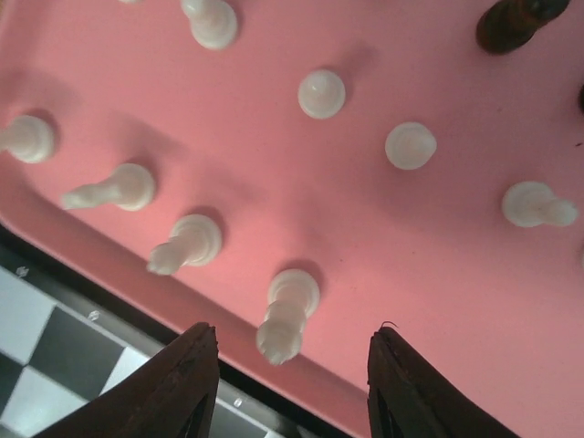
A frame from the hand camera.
If the end effector wanted to touch the square black-and-pale-grey checkered chessboard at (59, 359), how should it shift along each of its own axes? left 9.3 centimetres / down 3.9 centimetres / forward 2.8 centimetres
How far in front of the end effector tip, along its axis, is the pink tray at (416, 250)? 4.2 centimetres
How far do I shift left or right to line up with the pink tray? right 4.4 centimetres
